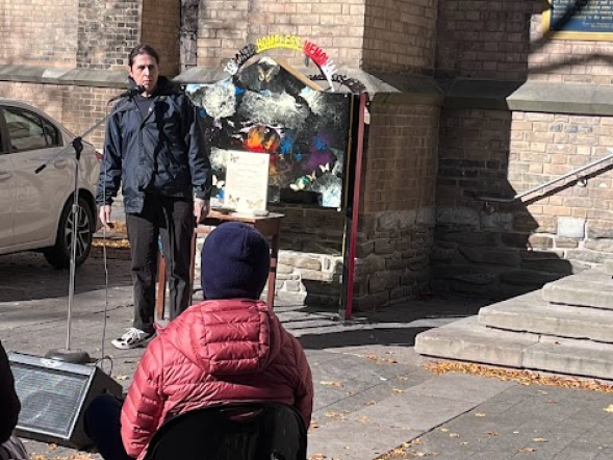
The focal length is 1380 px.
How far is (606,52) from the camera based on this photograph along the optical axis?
12.2m

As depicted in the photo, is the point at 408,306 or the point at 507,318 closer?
the point at 507,318

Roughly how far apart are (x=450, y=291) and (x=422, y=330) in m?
2.15

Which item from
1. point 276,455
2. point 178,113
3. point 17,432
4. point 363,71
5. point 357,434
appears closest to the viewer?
point 276,455

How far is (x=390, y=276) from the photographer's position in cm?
1201

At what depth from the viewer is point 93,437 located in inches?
187

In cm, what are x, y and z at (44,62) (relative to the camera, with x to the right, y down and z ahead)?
(-375, -239, 1972)

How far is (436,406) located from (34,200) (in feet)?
18.2

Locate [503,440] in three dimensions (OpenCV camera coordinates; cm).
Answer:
(102, 109, 719)

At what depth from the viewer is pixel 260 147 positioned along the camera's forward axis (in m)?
11.2

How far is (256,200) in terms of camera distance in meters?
10.7

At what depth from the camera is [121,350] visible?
9214 millimetres

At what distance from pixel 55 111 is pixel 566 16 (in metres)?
9.07

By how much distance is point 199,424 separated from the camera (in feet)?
13.0

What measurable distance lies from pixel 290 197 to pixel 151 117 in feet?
7.65

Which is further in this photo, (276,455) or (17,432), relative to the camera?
(17,432)

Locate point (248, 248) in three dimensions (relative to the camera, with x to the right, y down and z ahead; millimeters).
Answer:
(-184, 57, 4362)

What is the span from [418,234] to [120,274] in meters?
2.89

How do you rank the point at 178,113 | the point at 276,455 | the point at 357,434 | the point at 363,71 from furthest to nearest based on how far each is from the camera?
the point at 363,71 > the point at 178,113 > the point at 357,434 > the point at 276,455

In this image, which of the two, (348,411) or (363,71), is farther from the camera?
(363,71)

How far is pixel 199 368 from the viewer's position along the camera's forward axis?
4.18m

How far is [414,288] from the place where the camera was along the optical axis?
1261cm

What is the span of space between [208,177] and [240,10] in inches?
138
